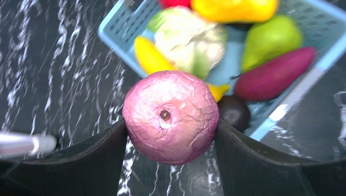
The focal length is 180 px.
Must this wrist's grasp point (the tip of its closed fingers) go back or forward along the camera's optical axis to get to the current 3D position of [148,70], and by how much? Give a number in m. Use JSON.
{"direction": "forward", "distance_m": 0.098}

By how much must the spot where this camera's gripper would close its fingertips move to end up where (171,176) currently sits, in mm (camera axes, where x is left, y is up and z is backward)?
(2, -117, -164)

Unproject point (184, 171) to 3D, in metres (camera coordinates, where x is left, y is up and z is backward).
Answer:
(-0.018, -0.125, -0.309)

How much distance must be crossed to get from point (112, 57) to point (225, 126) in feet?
1.073

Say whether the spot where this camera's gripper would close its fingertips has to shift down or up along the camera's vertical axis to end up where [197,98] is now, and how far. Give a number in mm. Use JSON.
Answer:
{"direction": "up", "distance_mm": 20}

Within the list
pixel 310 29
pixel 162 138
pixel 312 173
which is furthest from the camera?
pixel 310 29

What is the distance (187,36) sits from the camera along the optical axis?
9.64 inches

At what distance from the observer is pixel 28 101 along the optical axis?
0.431m

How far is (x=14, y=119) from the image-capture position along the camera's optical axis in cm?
43.6

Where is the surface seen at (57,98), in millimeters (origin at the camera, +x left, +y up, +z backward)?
(269, 4, -407)

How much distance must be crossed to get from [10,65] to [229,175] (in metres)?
0.604

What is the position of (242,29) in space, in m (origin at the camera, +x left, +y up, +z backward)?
(-0.122, 0.124, -0.310)

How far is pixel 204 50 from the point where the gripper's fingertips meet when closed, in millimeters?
145

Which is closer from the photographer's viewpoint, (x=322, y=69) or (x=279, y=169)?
(x=279, y=169)

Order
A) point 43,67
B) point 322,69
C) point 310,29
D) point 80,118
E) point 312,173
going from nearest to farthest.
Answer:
point 312,173 < point 322,69 < point 310,29 < point 80,118 < point 43,67

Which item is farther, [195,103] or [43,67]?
[43,67]

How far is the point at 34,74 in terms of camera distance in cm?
43.7

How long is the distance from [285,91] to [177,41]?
6.19 inches

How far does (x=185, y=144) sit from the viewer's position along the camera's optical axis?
0.119 metres

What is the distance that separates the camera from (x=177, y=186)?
309mm

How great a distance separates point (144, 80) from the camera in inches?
5.18

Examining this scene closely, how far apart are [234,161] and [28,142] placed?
15.31 inches

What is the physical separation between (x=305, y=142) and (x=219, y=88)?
155 millimetres

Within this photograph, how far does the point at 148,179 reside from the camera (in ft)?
1.064

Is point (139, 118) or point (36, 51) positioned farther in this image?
point (36, 51)

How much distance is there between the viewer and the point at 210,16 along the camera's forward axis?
253 mm

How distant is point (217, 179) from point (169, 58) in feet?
0.689
